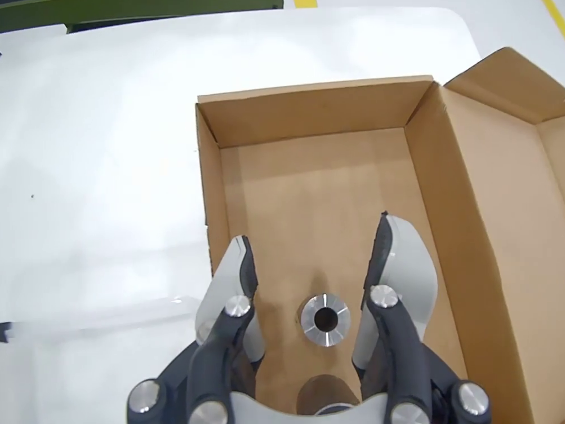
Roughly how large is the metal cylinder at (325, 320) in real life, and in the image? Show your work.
Actual size ≈ 4.3 cm
Endpoints: (317, 294), (334, 345)
Size in the image = sqrt((334 - 317)^2 + (345 - 294)^2) = 54 px
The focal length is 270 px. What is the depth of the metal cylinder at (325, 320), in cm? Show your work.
Distance from the camera = focal length * actual size / size in the image = 270 * 4.3 / 54 = 21.5 cm
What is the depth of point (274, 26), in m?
0.311
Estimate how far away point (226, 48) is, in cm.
29.9
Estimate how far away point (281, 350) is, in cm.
23.8
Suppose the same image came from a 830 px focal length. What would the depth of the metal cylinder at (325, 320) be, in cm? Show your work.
Distance from the camera = focal length * actual size / size in the image = 830 * 4.3 / 54 = 66.1 cm
